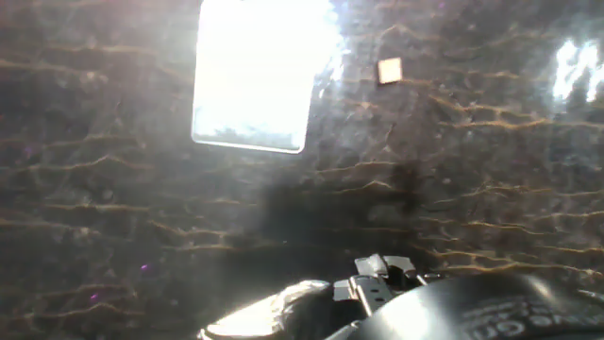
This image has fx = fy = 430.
Input: Say the depth of the spot at pixel [533, 116].
Output: 39 cm
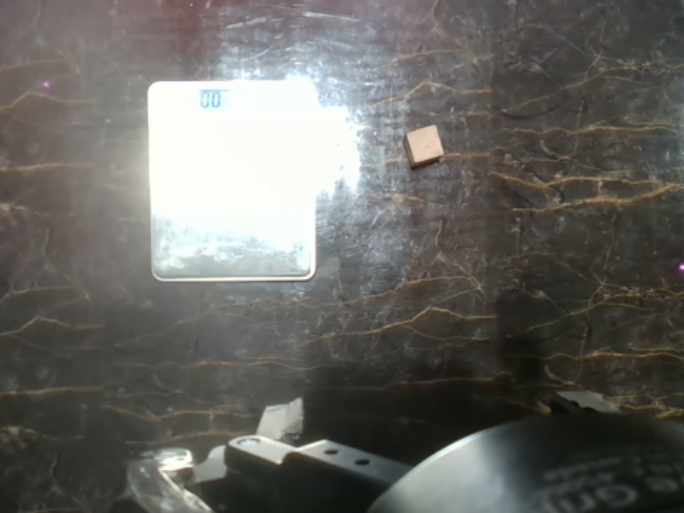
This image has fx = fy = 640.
Input: Say the depth of the spot at pixel [671, 248].
Output: 43 cm
